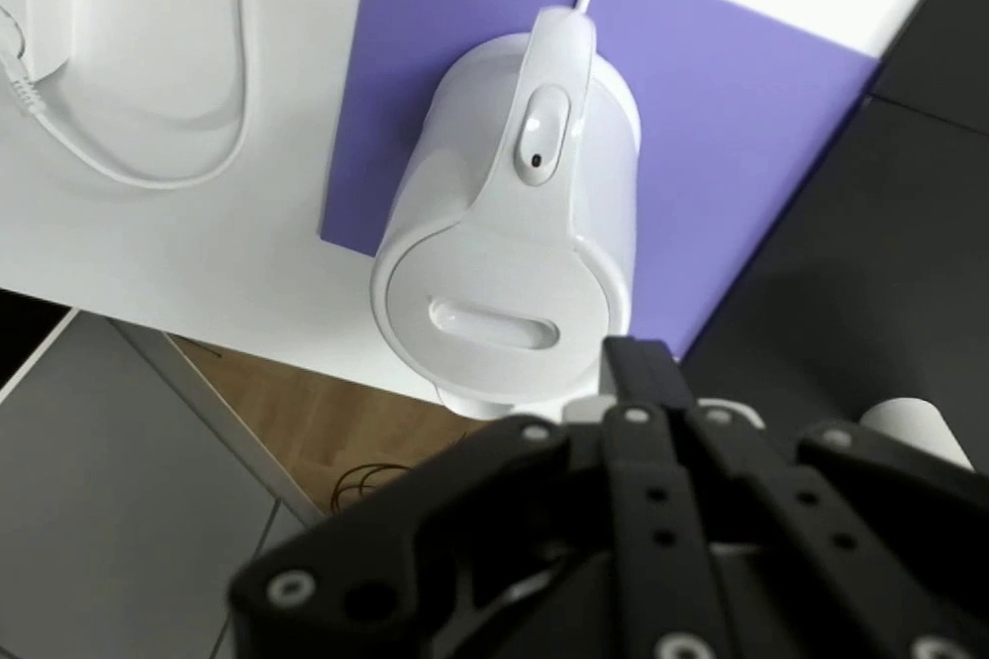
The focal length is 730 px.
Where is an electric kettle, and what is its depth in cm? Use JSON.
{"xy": [508, 224], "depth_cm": 30.3}
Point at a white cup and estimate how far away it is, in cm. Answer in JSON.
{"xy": [908, 424], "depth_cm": 54.9}
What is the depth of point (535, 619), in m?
0.085
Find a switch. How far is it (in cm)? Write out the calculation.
Location: (543, 133)
Edge pixels: (529, 184), (555, 86)
Size in the image = sqrt((555 - 529)^2 + (184 - 86)^2) = 101 px
Physical size ≈ 4.0 cm
Depth = focal length * physical size / size in the image = 730 * 4.0 / 101 = 28.9 cm
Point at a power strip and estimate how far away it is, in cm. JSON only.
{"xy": [40, 6], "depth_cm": 42.8}
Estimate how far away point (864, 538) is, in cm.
8.9
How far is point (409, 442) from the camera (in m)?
2.007
